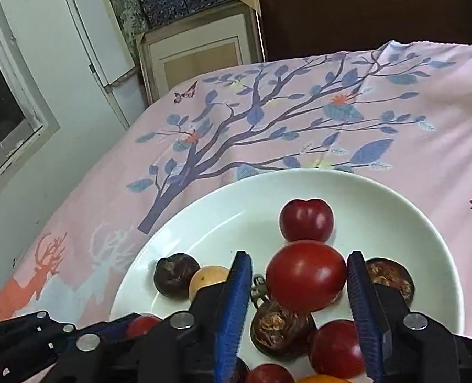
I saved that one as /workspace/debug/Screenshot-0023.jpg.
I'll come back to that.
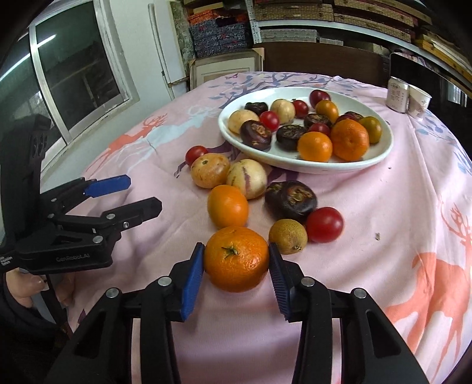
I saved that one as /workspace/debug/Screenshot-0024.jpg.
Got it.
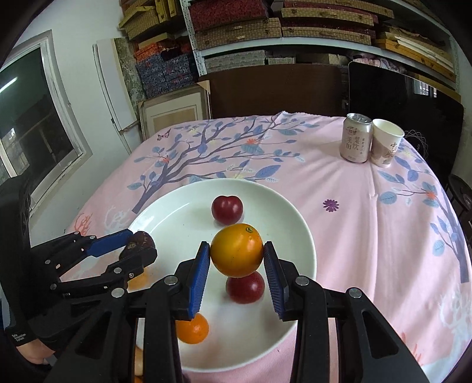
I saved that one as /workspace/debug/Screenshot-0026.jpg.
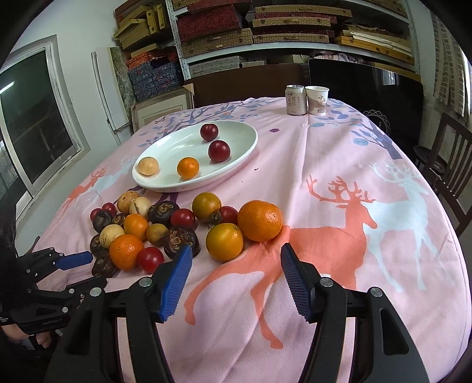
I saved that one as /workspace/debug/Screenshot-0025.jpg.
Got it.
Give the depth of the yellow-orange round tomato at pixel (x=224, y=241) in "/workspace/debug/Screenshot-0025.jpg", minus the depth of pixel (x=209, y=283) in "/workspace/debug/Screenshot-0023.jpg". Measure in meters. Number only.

-0.050

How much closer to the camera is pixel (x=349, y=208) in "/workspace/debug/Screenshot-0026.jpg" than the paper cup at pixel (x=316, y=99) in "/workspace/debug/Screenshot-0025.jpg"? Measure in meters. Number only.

0.185

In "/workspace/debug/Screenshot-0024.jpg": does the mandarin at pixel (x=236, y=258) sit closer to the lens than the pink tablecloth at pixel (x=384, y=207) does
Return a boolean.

true

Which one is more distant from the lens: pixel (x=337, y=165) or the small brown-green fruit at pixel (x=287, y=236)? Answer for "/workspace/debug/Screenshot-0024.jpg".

pixel (x=337, y=165)

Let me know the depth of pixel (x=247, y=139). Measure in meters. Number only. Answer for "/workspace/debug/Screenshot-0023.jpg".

0.421

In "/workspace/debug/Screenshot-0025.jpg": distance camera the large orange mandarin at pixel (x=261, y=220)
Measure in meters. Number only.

0.170

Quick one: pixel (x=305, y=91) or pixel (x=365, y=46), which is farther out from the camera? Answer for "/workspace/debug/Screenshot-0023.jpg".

pixel (x=365, y=46)

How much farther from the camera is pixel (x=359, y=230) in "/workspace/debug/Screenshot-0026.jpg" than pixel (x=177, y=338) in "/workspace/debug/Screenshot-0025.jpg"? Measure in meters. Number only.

0.090

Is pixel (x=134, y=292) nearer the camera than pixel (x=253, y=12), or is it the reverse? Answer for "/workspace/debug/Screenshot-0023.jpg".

pixel (x=134, y=292)

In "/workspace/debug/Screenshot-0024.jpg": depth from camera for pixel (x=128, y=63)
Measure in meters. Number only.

0.829

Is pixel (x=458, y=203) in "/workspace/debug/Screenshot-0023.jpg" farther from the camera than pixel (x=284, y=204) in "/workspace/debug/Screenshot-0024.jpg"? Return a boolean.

true

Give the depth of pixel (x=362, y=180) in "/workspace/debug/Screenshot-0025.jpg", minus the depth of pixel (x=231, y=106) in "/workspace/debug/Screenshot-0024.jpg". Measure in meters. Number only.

-0.043

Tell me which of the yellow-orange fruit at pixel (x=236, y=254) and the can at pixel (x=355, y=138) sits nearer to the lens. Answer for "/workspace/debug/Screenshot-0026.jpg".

yellow-orange fruit

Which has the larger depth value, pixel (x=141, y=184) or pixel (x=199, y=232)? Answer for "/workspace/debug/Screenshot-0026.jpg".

pixel (x=141, y=184)

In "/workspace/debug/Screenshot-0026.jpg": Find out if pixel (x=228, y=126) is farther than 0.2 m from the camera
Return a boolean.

true

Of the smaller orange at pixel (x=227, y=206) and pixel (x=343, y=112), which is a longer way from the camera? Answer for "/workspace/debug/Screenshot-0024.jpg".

pixel (x=343, y=112)

